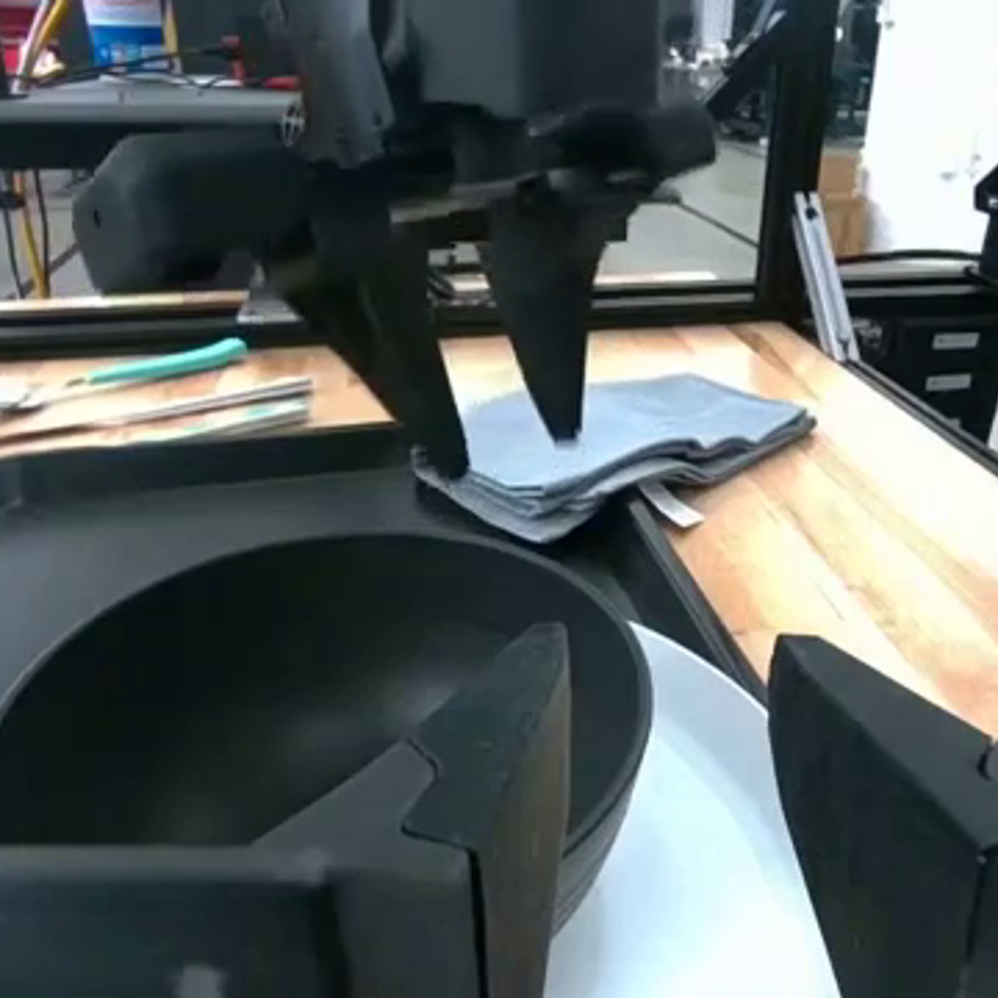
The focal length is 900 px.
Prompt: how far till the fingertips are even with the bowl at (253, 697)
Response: 14.7 centimetres in the pointing direction.

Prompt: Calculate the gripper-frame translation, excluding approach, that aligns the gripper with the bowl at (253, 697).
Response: Move 11.6 centimetres to the left and 9.7 centimetres down to align with the bowl at (253, 697).

